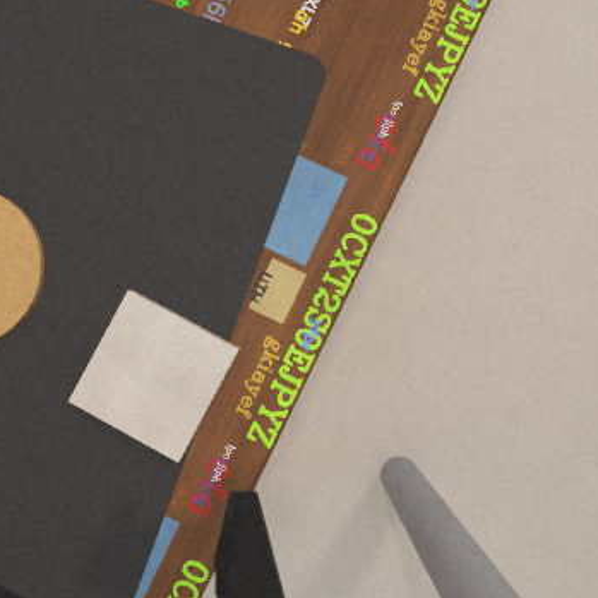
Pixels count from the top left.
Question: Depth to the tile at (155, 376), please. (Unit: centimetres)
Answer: 24.3 centimetres

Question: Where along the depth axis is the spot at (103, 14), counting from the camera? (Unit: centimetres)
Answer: 25.9 centimetres

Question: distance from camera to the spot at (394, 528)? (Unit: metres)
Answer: 1.084 metres

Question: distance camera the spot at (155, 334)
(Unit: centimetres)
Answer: 24.4 centimetres

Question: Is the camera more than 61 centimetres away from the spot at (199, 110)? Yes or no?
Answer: no

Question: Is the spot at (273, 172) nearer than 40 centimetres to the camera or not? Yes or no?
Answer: yes

